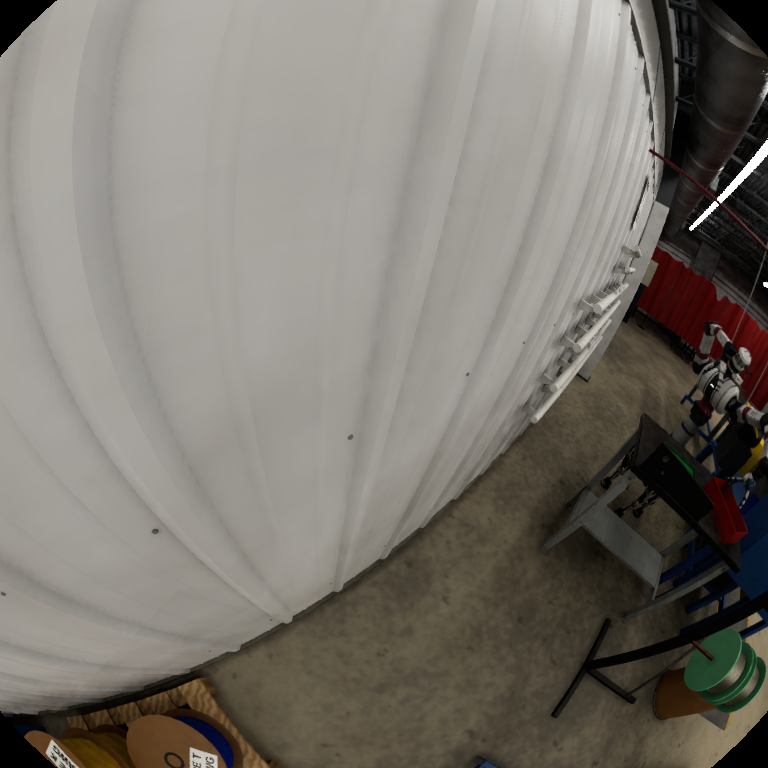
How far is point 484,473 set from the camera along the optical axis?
2022mm

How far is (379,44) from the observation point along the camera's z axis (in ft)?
0.413

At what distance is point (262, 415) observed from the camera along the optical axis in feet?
0.967

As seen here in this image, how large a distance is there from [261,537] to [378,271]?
0.453 metres

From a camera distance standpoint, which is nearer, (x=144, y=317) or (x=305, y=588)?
(x=144, y=317)

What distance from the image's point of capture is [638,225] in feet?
5.430

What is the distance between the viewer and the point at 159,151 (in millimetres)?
103

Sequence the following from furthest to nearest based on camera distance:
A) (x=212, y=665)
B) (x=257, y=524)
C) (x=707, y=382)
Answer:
(x=707, y=382) → (x=212, y=665) → (x=257, y=524)

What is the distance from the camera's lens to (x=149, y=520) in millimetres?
249

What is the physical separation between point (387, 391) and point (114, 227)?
348 mm

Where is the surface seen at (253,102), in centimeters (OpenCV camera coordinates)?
(-8.1, -17.5, 11.8)

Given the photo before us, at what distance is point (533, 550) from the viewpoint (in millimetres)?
1590

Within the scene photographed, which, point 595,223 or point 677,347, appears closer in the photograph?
point 595,223

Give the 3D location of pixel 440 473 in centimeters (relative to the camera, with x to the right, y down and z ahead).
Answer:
(20.0, 31.6, 103.0)

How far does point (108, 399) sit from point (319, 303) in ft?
0.634

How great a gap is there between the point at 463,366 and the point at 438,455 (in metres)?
0.332

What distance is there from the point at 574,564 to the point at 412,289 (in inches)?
85.45

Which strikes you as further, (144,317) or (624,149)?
(624,149)

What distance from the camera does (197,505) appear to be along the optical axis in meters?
0.280

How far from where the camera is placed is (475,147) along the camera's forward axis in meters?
0.256

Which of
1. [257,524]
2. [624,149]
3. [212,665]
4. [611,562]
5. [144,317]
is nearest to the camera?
[144,317]

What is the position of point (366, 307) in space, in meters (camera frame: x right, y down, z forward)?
(-0.018, -0.079, 0.307)

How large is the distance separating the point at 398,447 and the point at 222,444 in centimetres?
38.4
